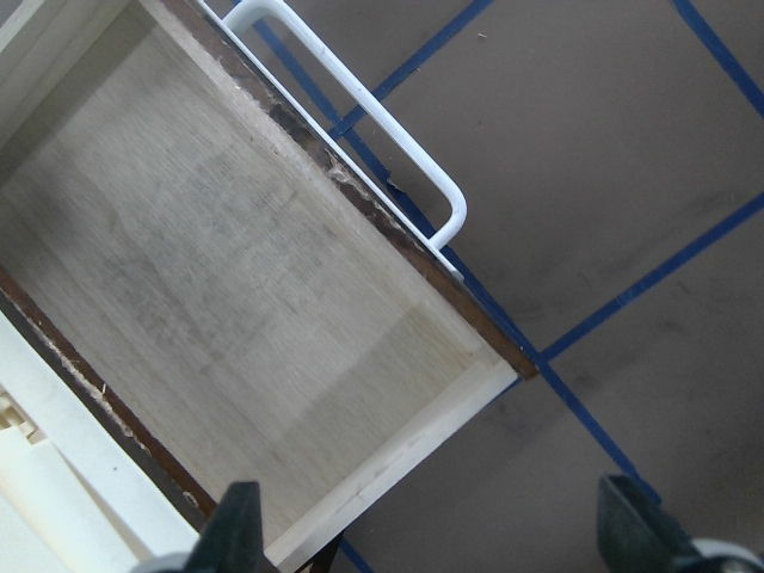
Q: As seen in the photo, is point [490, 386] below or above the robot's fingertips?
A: above
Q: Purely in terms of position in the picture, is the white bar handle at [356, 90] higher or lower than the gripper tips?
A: higher
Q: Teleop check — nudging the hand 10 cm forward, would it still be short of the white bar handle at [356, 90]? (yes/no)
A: yes
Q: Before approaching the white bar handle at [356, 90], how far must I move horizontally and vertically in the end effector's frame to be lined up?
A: 2.8 cm left and 14.7 cm up
